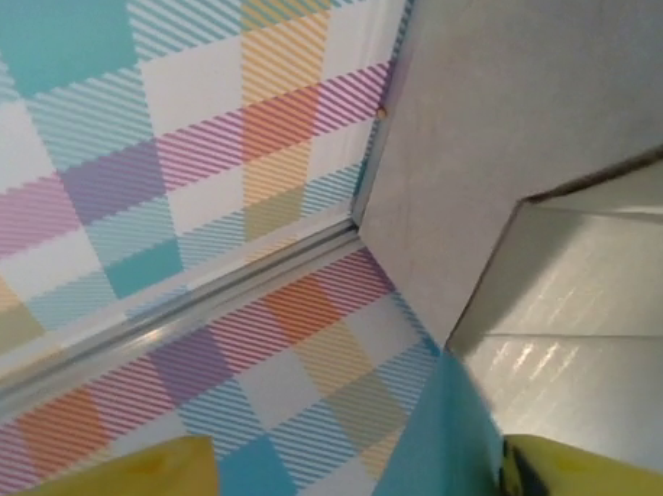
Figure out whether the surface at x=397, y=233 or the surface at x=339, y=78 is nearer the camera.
The surface at x=339, y=78, I think.
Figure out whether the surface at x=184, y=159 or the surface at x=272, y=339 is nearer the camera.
The surface at x=184, y=159, I think.
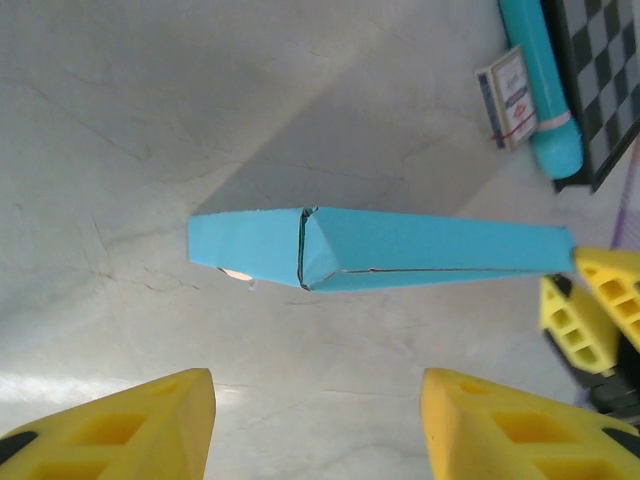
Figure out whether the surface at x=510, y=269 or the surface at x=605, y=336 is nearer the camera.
The surface at x=510, y=269, I think.
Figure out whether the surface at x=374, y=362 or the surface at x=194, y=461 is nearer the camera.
The surface at x=194, y=461, I think.
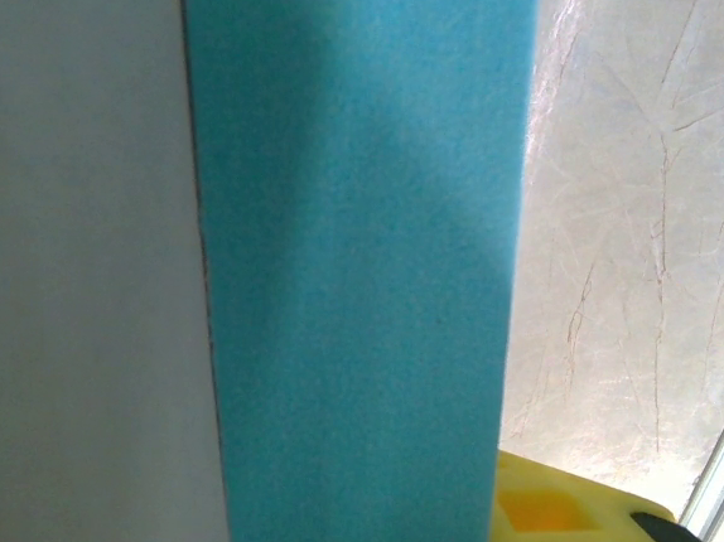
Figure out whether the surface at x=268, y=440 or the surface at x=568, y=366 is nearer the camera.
The surface at x=268, y=440, I think.
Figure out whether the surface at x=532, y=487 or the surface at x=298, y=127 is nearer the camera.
The surface at x=298, y=127, I think.
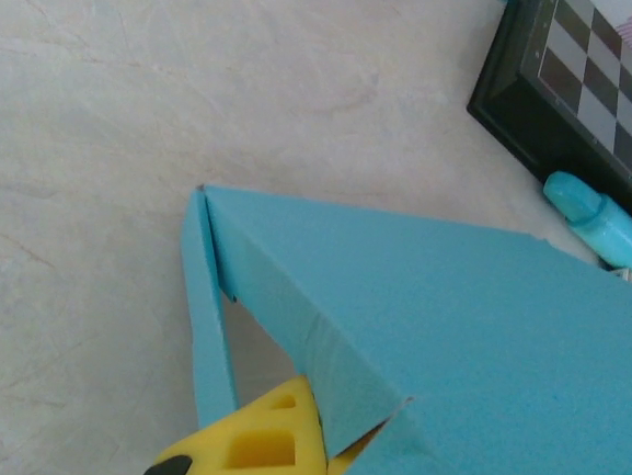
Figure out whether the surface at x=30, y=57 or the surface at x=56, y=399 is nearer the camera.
The surface at x=56, y=399, I think.
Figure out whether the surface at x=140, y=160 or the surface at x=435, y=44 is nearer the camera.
The surface at x=140, y=160, I think.
